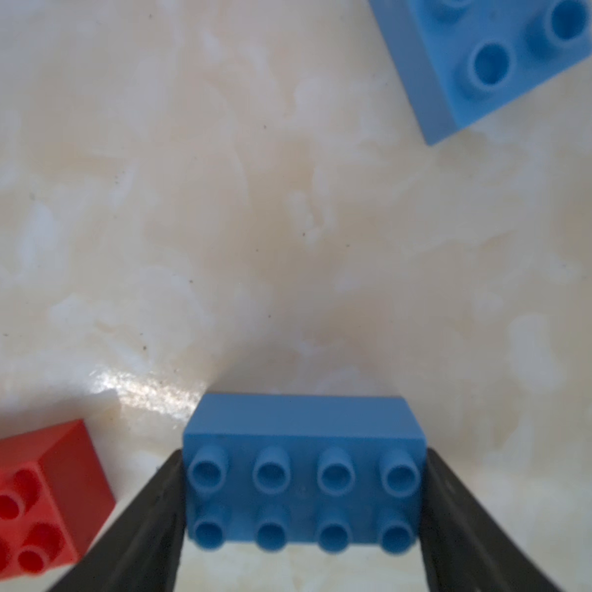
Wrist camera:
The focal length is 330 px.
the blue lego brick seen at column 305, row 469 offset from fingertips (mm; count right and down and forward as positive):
(0, -11, -6)
